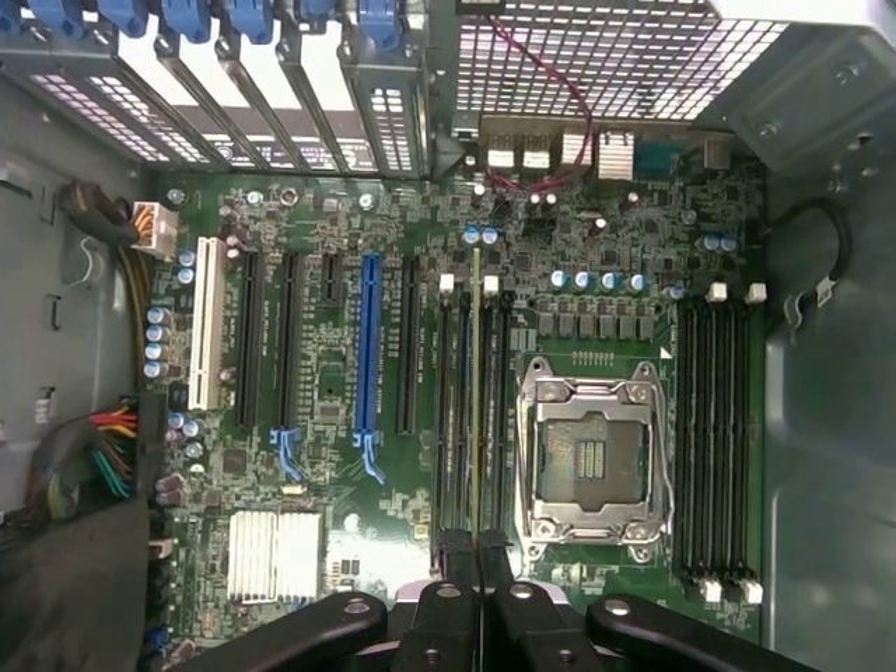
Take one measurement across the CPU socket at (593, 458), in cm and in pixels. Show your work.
Real span ≈ 8.3 cm
Opposite edges: (593, 378), (593, 542)
Apparent span = 542 − 378 = 164 px
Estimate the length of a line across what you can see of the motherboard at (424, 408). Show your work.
Real span ≈ 30.6 cm
Opposite edges: (170, 416), (761, 398)
Apparent span = √((761 − 170)² + (416 − 398)²) = 591 px
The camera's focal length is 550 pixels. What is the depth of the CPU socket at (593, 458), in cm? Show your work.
Distance = focal length × real span ÷ apparent span = 550 × 8.3 ÷ 164 = 27.8 cm
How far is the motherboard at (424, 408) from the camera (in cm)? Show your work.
Distance = focal length × real span ÷ apparent span = 550 × 30.6 ÷ 591 = 28.5 cm
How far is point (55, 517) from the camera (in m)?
0.211
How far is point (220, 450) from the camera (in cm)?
28.4
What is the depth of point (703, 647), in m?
0.090
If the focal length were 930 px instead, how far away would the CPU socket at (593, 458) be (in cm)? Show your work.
Distance = focal length × real span ÷ apparent span = 930 × 8.3 ÷ 164 = 47.1 cm
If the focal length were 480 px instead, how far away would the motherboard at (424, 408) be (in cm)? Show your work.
Distance = focal length × real span ÷ apparent span = 480 × 30.6 ÷ 591 = 24.9 cm
